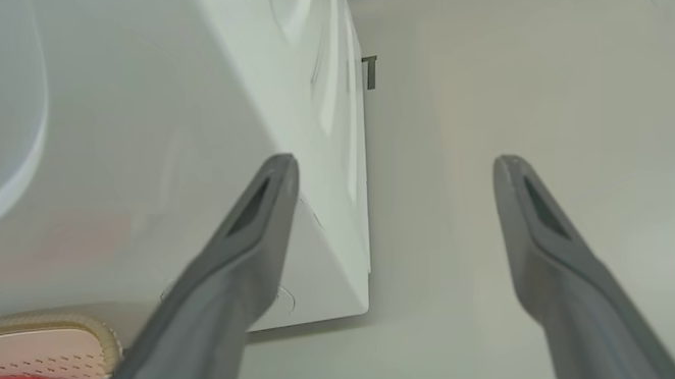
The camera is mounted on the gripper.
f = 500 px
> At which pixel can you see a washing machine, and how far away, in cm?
(182, 12), 24 cm
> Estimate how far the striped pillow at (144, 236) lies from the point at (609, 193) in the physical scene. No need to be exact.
I don't see any striped pillow in this image.
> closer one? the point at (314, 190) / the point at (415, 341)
The point at (314, 190).
